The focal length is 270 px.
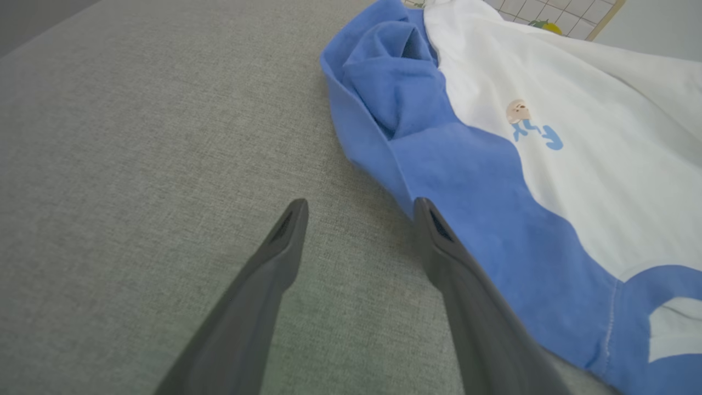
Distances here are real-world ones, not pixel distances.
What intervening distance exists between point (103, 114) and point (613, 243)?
31.8 centimetres

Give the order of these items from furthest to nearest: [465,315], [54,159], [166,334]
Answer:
[54,159], [166,334], [465,315]

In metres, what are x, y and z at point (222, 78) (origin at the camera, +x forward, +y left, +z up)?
(0.182, 0.087, 0.075)

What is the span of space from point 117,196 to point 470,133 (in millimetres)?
195

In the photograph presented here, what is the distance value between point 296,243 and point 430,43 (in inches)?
8.14

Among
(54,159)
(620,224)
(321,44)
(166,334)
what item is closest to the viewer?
(166,334)

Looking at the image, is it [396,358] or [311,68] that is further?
[311,68]

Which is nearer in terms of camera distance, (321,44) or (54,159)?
(54,159)

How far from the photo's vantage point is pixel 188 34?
0.679ft

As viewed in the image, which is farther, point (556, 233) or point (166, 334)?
point (556, 233)

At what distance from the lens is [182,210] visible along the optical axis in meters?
0.13

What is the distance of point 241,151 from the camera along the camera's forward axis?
0.15 metres

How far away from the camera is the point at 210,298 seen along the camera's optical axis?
0.381 feet

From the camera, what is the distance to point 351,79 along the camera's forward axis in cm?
15.7

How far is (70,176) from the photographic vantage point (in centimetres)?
13.4

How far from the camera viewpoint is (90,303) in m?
0.11

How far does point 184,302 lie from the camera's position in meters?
0.11

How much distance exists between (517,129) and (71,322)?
26.3cm

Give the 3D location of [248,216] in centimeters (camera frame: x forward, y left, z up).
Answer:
(13.5, 5.1, -1.5)

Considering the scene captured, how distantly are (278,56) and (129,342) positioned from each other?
19.5cm

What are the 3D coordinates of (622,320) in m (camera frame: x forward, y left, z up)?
(0.126, -0.136, -0.067)

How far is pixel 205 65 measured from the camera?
189mm

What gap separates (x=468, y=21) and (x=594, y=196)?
0.19 metres
